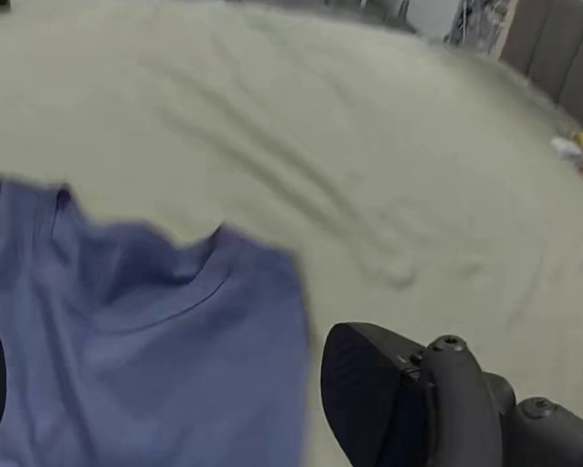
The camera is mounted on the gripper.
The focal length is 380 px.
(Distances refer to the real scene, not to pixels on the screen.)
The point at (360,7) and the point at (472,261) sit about 154.8 inches from each other.
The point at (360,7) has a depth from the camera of 139.2 inches.
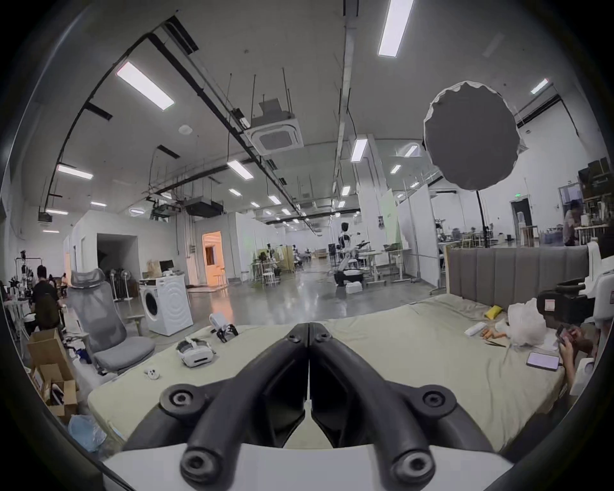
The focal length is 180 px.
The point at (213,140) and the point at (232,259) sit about 181.1 inches from each other.
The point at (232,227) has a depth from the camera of 272.2 inches.
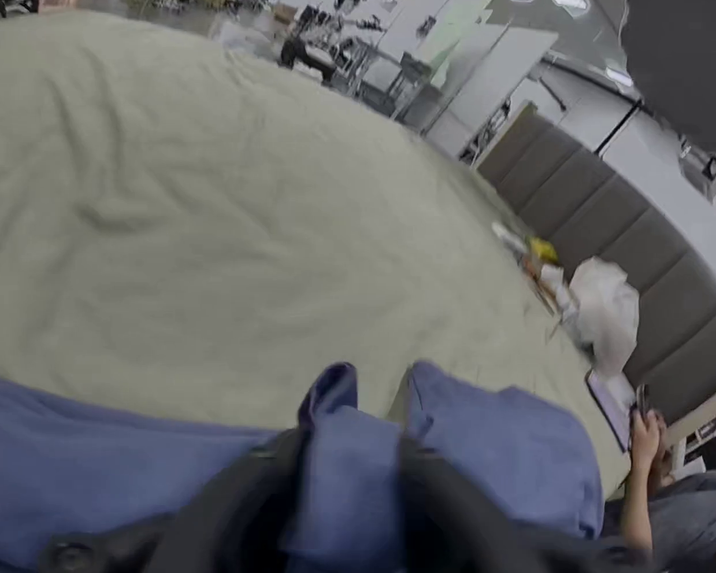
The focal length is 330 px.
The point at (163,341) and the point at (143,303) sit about 1.1 inches from each other.
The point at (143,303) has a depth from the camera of 6.3 inches.
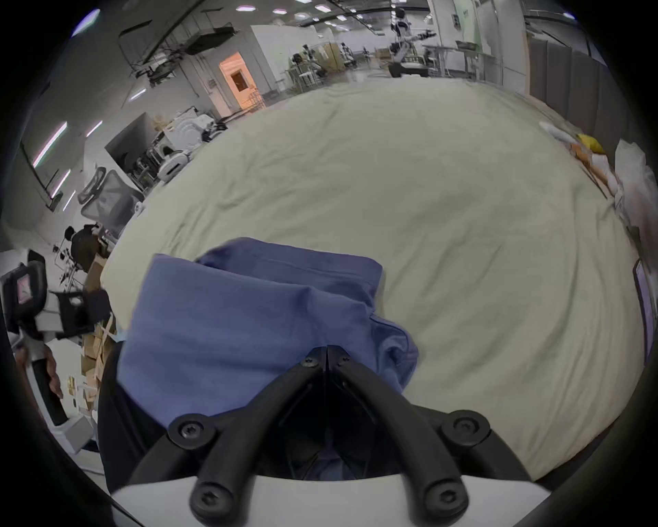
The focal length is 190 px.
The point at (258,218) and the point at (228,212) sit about 2.9 inches from each other.
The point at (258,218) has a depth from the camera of 8.6 inches.
